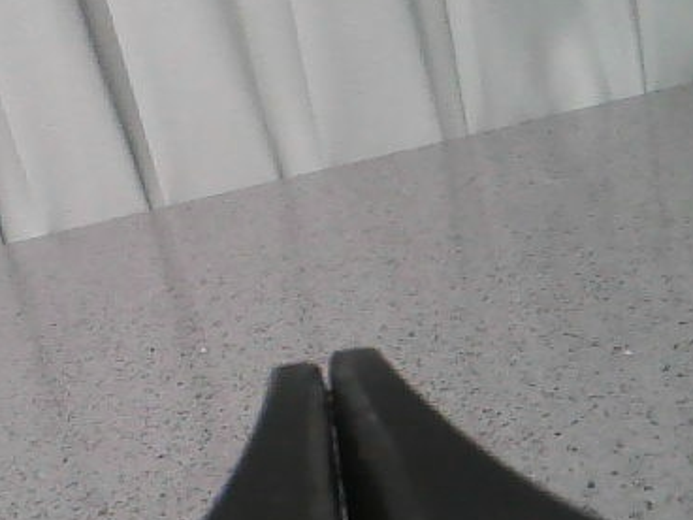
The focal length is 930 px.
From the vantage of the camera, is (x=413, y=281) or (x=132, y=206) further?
(x=132, y=206)

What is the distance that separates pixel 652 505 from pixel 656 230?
23.6 centimetres

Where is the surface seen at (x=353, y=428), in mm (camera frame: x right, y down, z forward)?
(1, 17, 96)

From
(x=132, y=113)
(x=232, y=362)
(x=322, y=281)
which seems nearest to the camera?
(x=232, y=362)

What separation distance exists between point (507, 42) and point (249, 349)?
1.214 feet

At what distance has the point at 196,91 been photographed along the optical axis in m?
0.70

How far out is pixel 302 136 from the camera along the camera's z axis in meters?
0.73

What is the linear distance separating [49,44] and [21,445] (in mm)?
362

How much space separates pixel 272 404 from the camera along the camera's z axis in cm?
9.7

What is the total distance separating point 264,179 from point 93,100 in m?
0.15

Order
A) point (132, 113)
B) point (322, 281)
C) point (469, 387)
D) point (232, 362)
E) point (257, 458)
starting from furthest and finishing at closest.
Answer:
point (132, 113) → point (322, 281) → point (232, 362) → point (469, 387) → point (257, 458)

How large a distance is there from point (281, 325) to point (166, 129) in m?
0.27

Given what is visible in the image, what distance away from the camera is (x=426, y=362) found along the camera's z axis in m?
0.43

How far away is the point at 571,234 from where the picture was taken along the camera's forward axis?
53.9 centimetres

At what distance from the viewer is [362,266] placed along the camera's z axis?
549mm

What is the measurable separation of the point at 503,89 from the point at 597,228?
22.8cm

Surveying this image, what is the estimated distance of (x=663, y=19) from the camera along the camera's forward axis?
2.412 feet

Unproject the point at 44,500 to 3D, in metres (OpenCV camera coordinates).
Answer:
(-0.124, 0.099, 0.377)

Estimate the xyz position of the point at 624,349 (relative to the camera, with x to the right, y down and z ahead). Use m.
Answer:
(0.116, 0.037, 0.410)

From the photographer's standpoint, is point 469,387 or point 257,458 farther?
point 469,387

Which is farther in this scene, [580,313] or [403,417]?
[580,313]

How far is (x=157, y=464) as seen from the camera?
388 millimetres

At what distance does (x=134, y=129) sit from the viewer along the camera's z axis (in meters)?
0.71
